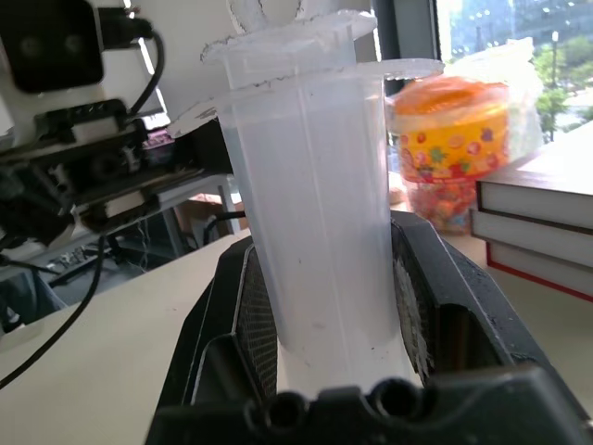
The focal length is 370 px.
For the surface at (424,206) and the surface at (235,268), which is farther from the camera? Use a full sentence. Answer: Of the surface at (424,206) and the surface at (235,268), the more remote from the camera is the surface at (424,206).
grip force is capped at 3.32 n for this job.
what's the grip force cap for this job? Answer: the grip force cap is 3.32 n.
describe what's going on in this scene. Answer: a black gripper is holding a cloudy, see-through plastic piece with wide flanges near the top. behind it is a pale table with thick books and a bright patterned container by a window. on the left there's some dark equipment with cables hanging off it.
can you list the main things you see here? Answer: translucent plastic tube, black gripper, colorful container, stacked books, cables, window
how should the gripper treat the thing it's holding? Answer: squeeze it gently and keep it steady, since it looks like thin plastic that could bend or slip.
How far back from the lens is the point at (319,242)? Round it. Use a full sentence. Answer: The range from the camera to the point at (319,242) is 0.08 m.
